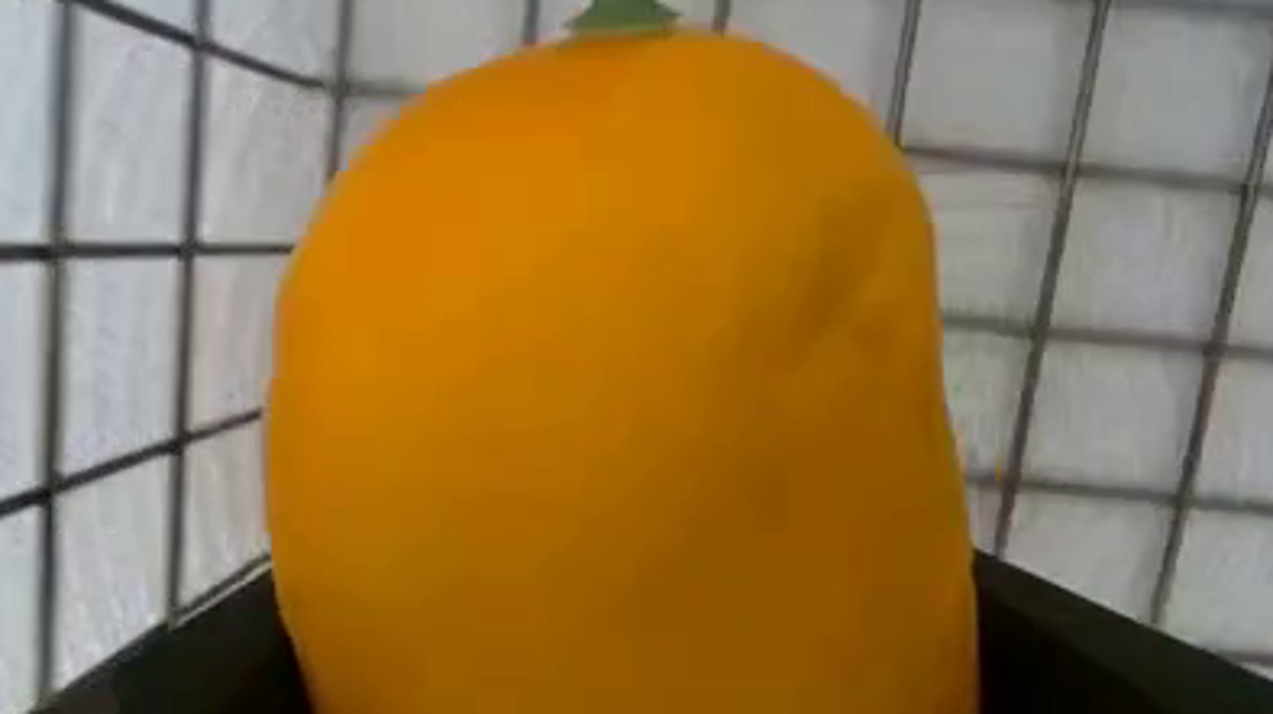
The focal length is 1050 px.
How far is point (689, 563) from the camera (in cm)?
7.2
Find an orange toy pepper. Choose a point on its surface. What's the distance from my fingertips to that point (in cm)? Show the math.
Where the fingertips would meet: at (635, 584), depth ≈ 11.0 cm
Orange toy pepper: at (625, 492), depth ≈ 7.1 cm
Ahead = object depth - fingertip depth = 7.1 - 11.0 = -3.9 cm
Right of the fingertips ≈ -0.4 cm
Down from the fingertips ≈ -1.3 cm
Distance = √(ahead² + right² + down²) = √((-3.9)² + (-0.4)² + (-1.3)²) = 4.1 cm
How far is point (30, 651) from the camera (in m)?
0.18
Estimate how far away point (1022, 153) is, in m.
0.16
